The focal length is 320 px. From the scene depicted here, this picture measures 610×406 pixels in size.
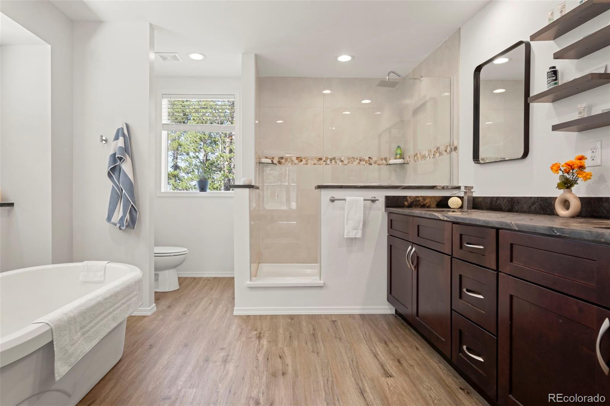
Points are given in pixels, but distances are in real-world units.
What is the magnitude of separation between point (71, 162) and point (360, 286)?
2.57m

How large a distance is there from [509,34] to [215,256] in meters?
3.51

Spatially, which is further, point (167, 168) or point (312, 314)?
point (167, 168)

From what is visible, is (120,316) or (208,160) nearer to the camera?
(120,316)

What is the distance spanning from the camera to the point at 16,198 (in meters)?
2.36

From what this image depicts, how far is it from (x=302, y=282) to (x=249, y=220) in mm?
677

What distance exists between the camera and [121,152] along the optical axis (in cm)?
250

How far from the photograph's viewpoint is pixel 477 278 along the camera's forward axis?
1485 mm

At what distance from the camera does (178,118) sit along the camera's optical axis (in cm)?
397

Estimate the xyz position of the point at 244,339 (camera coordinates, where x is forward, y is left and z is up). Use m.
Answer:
(2.17, 0.41, -0.92)

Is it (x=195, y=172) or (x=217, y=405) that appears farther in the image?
(x=195, y=172)

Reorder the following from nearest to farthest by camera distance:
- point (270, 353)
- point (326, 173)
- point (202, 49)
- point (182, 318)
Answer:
point (270, 353), point (182, 318), point (202, 49), point (326, 173)

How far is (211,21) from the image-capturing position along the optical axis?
2.59 meters

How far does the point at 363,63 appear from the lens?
134 inches

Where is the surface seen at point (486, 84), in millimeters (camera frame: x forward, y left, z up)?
(2334, -1314, 858)

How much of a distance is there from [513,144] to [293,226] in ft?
7.81

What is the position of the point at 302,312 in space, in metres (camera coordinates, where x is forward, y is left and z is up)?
(2.68, 0.02, -0.91)

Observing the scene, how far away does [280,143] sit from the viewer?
12.6 ft

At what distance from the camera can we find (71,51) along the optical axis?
2.60 meters

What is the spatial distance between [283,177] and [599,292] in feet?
10.4

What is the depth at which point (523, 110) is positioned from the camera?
1960 millimetres

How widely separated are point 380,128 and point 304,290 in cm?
189

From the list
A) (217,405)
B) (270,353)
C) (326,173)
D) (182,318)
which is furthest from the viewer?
(326,173)
